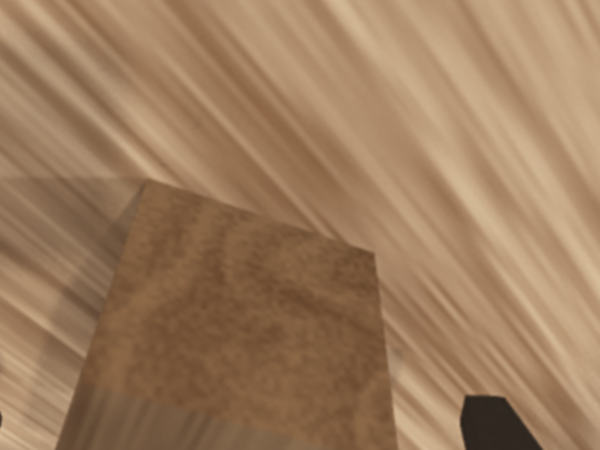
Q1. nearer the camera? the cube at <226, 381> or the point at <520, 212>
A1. the cube at <226, 381>

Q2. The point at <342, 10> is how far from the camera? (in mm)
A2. 109 mm

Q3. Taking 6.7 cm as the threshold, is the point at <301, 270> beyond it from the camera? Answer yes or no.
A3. yes

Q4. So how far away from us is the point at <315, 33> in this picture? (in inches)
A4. 4.4 in

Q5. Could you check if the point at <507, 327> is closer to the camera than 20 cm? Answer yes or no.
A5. yes

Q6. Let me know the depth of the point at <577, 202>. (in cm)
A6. 13.3 cm

